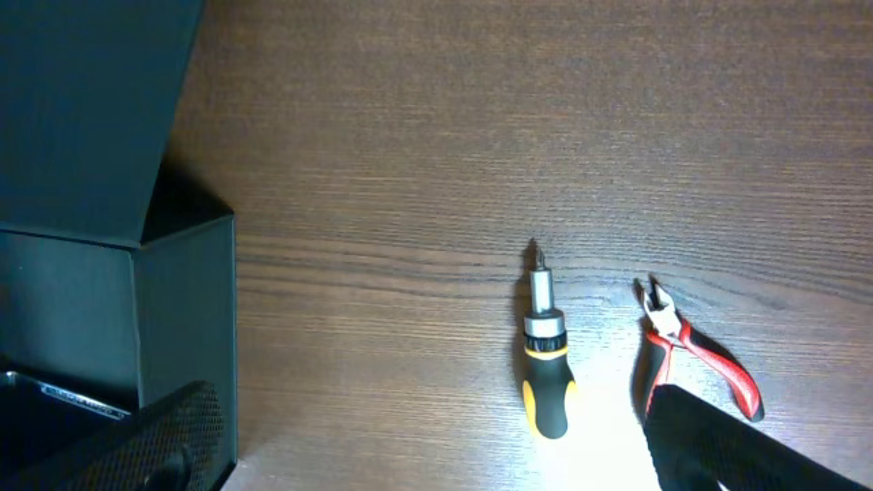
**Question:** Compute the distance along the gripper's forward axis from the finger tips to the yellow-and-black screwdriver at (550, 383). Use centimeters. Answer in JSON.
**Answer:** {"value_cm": 12.0}

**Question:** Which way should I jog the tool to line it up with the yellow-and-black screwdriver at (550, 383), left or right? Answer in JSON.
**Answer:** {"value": "right"}

